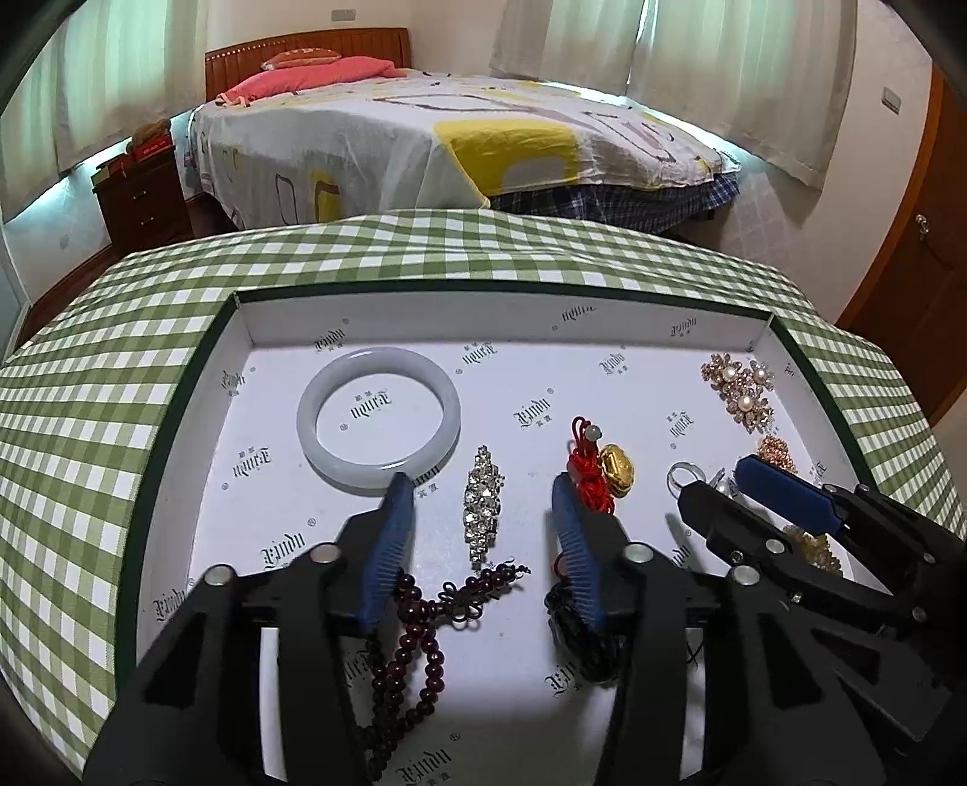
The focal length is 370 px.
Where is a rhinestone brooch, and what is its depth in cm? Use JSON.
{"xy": [482, 505], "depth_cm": 13.3}
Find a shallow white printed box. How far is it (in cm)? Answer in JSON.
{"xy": [242, 339], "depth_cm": 16.1}
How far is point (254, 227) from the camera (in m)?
0.76
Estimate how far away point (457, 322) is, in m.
0.18
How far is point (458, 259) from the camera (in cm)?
23.4
